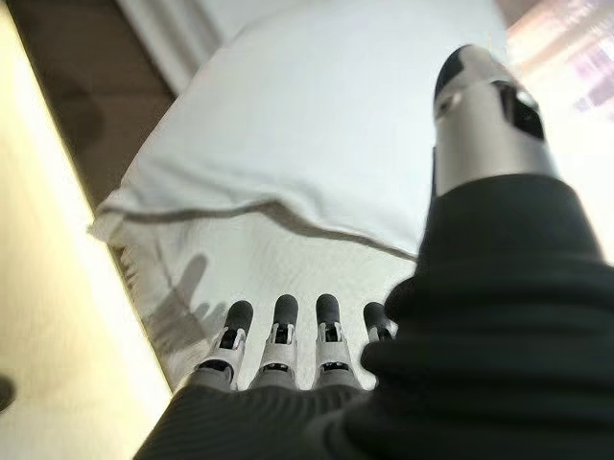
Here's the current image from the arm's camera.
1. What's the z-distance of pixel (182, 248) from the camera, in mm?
334
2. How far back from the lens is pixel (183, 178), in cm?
32.0
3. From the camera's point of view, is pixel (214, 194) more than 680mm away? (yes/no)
no
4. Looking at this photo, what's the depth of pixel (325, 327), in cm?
14.1
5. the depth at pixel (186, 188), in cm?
32.0
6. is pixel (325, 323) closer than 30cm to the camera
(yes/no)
yes
